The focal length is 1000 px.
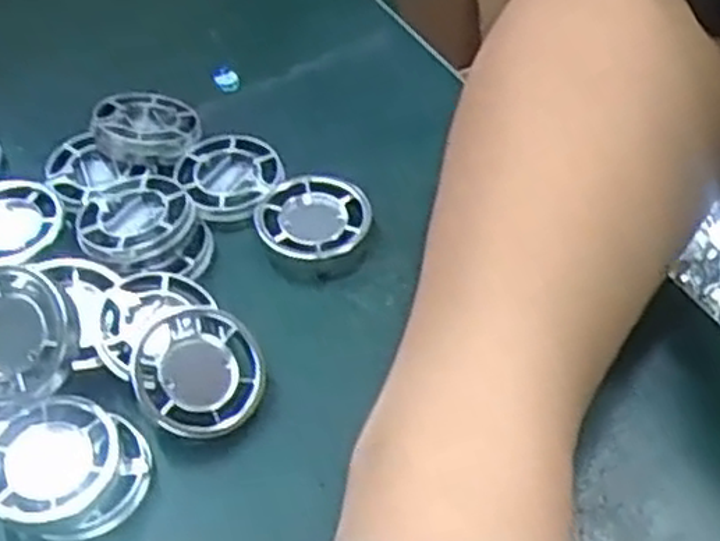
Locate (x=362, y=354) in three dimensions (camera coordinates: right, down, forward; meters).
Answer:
(0.001, 0.027, 0.319)

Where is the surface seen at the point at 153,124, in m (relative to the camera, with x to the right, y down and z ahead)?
(-0.077, -0.055, 0.376)

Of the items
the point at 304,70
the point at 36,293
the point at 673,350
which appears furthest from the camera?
the point at 304,70

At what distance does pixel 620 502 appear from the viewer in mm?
281

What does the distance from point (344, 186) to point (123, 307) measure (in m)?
0.092

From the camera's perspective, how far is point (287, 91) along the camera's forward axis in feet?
1.295

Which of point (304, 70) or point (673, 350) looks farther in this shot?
point (304, 70)

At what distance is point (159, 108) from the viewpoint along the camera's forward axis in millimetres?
382

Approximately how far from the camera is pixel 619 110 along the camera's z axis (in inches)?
11.73

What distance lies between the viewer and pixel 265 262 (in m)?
0.334

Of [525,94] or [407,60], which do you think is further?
[407,60]

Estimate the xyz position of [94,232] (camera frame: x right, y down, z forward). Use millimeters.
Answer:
(-88, -13, 332)

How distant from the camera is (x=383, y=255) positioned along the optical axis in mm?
346

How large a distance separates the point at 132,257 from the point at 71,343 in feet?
0.149

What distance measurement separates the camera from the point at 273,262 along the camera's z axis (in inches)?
13.15

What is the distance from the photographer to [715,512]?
279mm

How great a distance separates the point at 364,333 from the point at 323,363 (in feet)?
0.059

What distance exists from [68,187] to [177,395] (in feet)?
0.354

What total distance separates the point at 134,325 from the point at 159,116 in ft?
0.341

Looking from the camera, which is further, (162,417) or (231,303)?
(231,303)

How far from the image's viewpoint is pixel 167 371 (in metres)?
0.293

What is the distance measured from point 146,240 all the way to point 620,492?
16.6 cm

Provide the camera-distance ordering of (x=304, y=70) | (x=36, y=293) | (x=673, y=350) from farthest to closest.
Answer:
(x=304, y=70) > (x=673, y=350) > (x=36, y=293)
